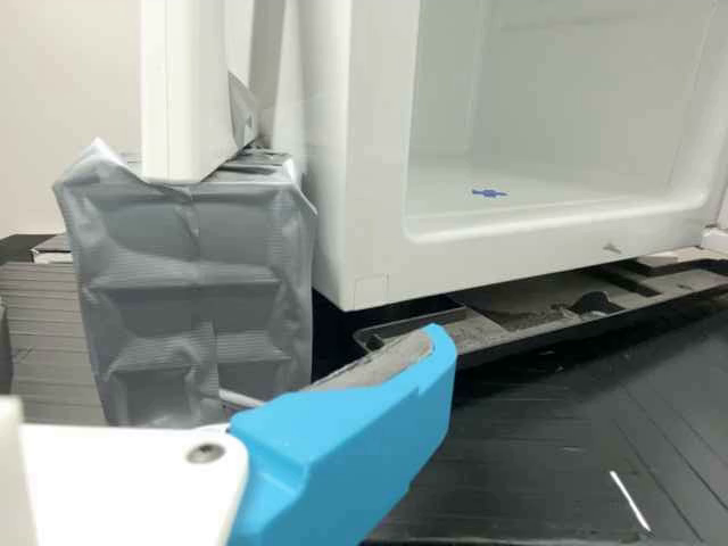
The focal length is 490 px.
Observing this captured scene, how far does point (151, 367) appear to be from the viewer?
208 millimetres

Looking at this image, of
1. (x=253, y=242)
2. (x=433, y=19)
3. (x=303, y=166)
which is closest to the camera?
(x=253, y=242)

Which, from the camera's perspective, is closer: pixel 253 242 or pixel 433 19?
pixel 253 242

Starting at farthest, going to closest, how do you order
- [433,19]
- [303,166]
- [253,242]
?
[433,19] > [303,166] > [253,242]

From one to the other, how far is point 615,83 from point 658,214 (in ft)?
0.451

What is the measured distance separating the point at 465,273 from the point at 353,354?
7.8 centimetres

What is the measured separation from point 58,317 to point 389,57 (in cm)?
26.7

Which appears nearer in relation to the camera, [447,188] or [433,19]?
[447,188]

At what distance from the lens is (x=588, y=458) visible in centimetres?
21.8

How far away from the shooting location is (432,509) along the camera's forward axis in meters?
0.191

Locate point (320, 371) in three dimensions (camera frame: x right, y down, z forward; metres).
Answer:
(-0.026, 0.053, 0.264)

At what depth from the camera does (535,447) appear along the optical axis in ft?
0.733

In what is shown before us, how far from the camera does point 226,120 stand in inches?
8.75

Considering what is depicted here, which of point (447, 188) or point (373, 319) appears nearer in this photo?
point (373, 319)

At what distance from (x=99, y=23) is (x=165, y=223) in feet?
1.608

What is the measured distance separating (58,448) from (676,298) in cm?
36.0

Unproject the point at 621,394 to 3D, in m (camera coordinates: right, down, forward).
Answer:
(0.133, 0.064, 0.263)

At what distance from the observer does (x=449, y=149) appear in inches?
23.27

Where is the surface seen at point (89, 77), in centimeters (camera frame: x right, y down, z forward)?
(-31.4, -21.9, 56.5)

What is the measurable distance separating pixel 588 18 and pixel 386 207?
339 millimetres

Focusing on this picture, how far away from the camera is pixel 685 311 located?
36.1cm

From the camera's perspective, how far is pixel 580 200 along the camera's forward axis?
369mm

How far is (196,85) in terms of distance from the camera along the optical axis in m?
0.181
